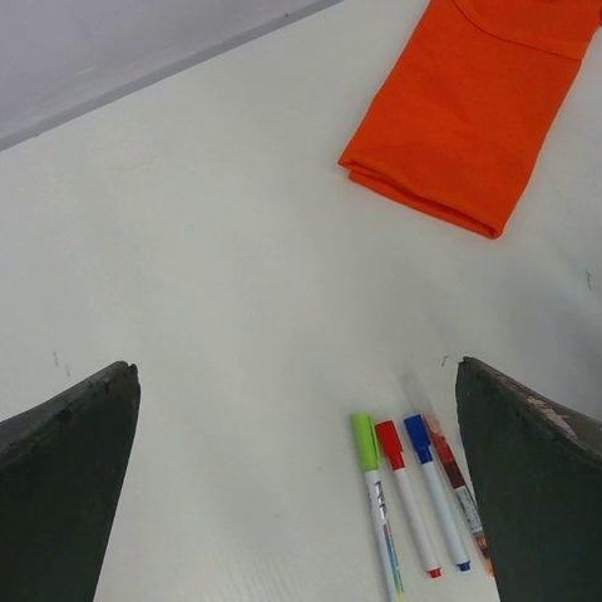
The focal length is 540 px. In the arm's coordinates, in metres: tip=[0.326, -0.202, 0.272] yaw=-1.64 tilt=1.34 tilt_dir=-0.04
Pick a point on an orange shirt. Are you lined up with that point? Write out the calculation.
Orange shirt: pixel (444, 147)
Where the gripper would land if lowered straight down: (332, 491)
Offset right in the picture ≈ 0.105 m
Offset up in the picture ≈ 0.280 m
Picture right, in the arm's axes = (cos(yaw), sin(yaw)) = (cos(-1.64), sin(-1.64)) = (-0.069, -0.998)
Picture up, in the arm's axes = (-sin(yaw), cos(yaw)) = (0.998, -0.069)
Move = offset right * picture right + offset up * picture up = 0.105 * (-0.069, -0.998) + 0.280 * (0.998, -0.069) = (0.272, -0.124) m
Target = tip + move = (0.326, -0.202) + (0.272, -0.124) = (0.598, -0.326) m
Length of the move = sqrt(0.272^2 + (-0.124)^2) = 0.299 m
Lined up (within 0.02 m)? 0.299 >= 0.02, so no
